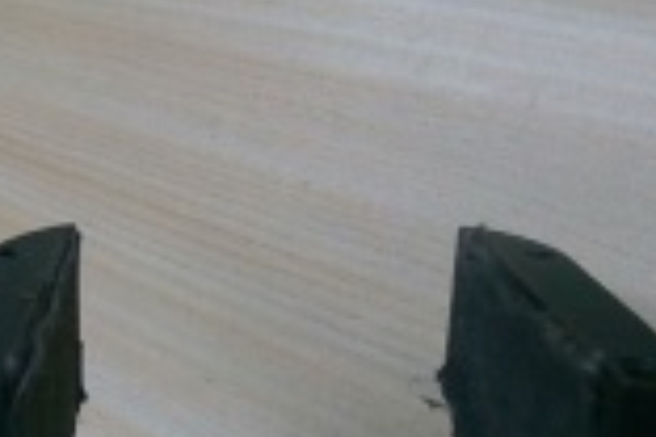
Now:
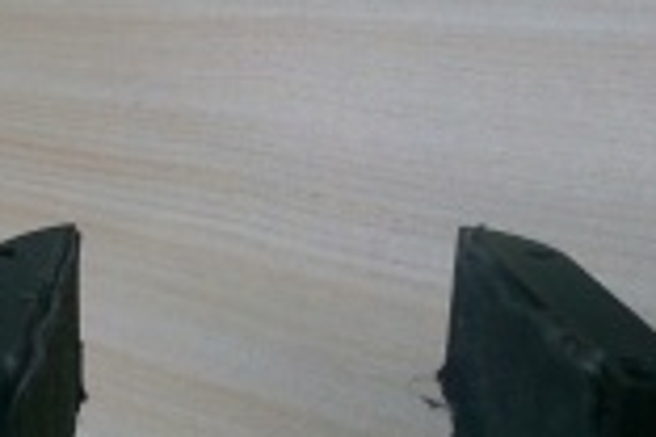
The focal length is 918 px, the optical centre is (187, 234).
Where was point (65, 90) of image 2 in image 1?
[197, 140]
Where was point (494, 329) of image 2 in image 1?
on the gripper
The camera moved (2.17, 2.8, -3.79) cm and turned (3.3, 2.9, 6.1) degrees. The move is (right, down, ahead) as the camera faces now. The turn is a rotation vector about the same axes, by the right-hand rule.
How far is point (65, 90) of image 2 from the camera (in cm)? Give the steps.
Match in image 1: (197, 140)
Lens distortion: small
Corrected for the turn = (197, 140) rotated by (-3.3, -2.9, -6.1) degrees = (143, 195)
Disparity in y = 195 - 90 = 105 px
Pixels from centre = 195 - 234 = -39 px
Depth = (focal length * move down - pixels from centre * move ahead) / disparity = (918 * 2.8 - (-39) * (-3.79)) / 105 = (2570.4 - 147.81) / 105 = 2422.59 / 105 = 23.1 cm
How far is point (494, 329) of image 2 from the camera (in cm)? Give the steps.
Match in image 1: it moves with the camera, so can't triangulate
Estimated depth ≈ 8.9 cm
